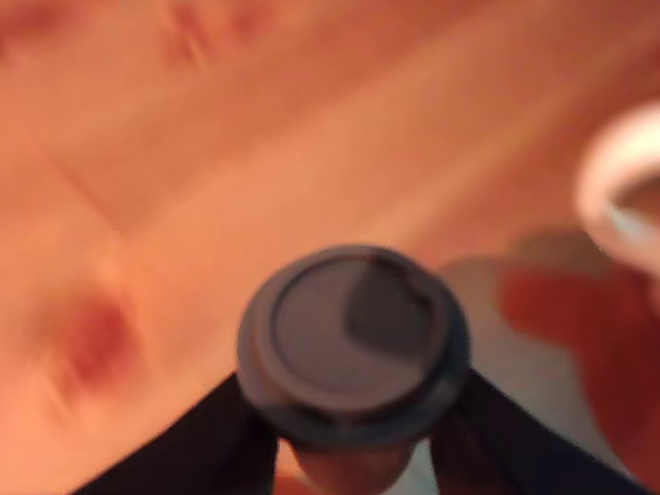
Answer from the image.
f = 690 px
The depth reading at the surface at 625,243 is 18 cm.
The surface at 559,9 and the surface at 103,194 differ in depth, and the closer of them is the surface at 103,194.
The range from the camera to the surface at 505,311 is 20 cm.
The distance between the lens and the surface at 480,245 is 21 cm.
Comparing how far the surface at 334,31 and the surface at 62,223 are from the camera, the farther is the surface at 334,31.
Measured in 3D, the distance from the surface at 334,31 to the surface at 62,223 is 12 cm.
